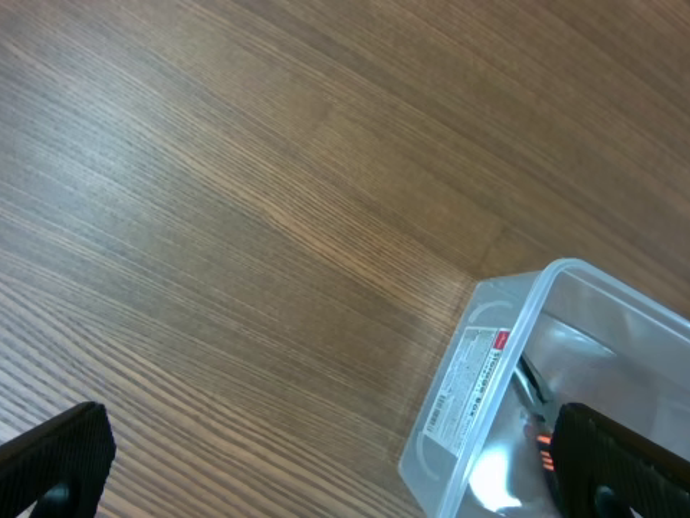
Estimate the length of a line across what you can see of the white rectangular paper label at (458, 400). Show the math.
Physical size ≈ 7.9 cm
Opposite edges: (440, 444), (488, 329)
Size in pixels = √((488 − 440)² + (444 − 329)²) = 125 px
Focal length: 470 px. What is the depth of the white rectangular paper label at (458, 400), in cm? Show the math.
Depth = focal length × physical size / size in pixels = 470 × 7.9 / 125 = 29.7 cm
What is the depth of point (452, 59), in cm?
37.3
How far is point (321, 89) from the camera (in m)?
0.35
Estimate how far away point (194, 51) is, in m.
0.33
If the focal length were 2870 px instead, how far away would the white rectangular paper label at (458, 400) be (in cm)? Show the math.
Depth = focal length × physical size / size in pixels = 2870 × 7.9 / 125 = 181.4 cm
